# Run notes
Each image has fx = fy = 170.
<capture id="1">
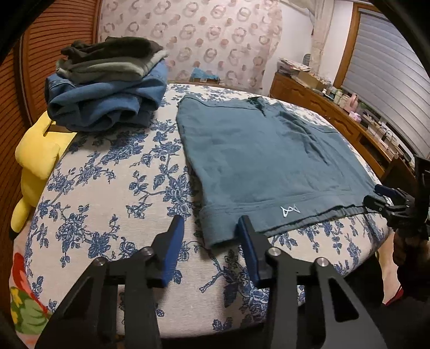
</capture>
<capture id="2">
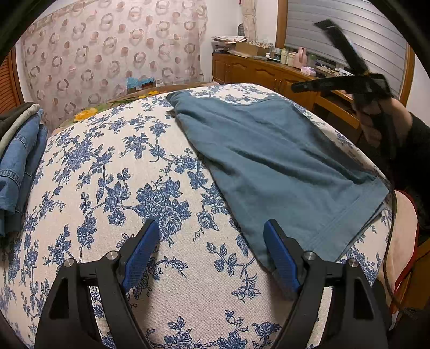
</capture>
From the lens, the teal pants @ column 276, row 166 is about 0.170 meters away.
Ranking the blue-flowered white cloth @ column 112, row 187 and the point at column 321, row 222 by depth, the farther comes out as the blue-flowered white cloth @ column 112, row 187.
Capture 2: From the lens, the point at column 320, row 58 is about 1.058 meters away.
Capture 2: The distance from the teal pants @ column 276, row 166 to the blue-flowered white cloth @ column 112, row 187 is 0.176 meters.
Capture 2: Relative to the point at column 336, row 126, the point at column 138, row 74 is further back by 0.427 meters.
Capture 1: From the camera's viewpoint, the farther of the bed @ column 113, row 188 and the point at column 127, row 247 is the bed @ column 113, row 188.
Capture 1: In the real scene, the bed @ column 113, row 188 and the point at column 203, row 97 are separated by 0.286 meters, point to point.
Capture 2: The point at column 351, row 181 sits 0.158 meters from the camera.
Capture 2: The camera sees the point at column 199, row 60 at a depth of 1.731 meters.
